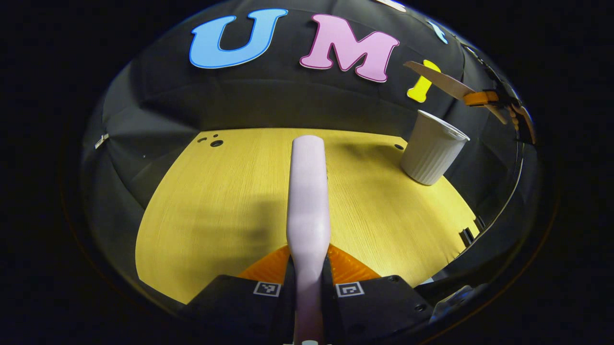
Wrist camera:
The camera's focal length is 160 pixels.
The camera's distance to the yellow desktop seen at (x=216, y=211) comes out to 291 mm.
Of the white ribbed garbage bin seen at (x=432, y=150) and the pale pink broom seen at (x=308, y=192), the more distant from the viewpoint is the white ribbed garbage bin.
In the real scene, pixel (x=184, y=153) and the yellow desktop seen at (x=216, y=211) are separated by 351 mm, point to point.
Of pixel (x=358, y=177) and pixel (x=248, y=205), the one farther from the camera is pixel (x=358, y=177).
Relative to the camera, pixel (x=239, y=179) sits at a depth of 371 mm.
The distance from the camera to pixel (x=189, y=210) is 276 mm.
